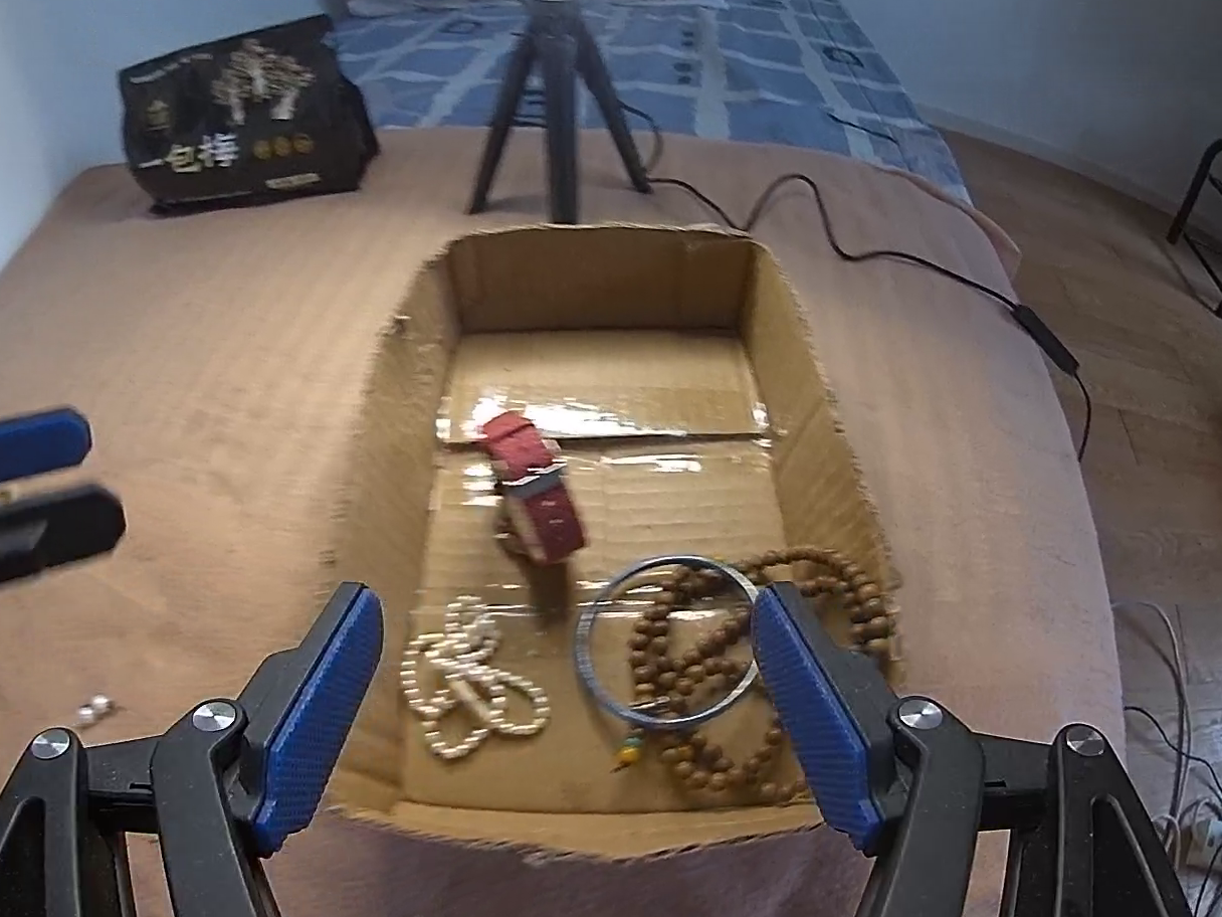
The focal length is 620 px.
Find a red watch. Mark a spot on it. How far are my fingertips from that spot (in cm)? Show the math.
Where the fingertips would meet: pixel (571, 598), depth ≈ 12.9 cm
Red watch: pixel (538, 506), depth ≈ 20.9 cm
Forward = object depth - fingertip depth = 20.9 - 12.9 = 8.0 cm
Right of the fingertips ≈ -1.1 cm
Down from the fingertips ≈ -1.0 cm
Distance = √(forward² + right² + down²) = √(8.0² + (-1.1)² + (-1.0)²) = 8.1 cm
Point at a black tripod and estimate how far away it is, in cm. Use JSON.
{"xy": [560, 43], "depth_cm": 30.0}
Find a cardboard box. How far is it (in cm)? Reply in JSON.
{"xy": [660, 352], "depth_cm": 31.8}
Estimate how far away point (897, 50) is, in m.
1.177
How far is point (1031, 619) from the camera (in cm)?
21.9
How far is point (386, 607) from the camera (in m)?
0.213
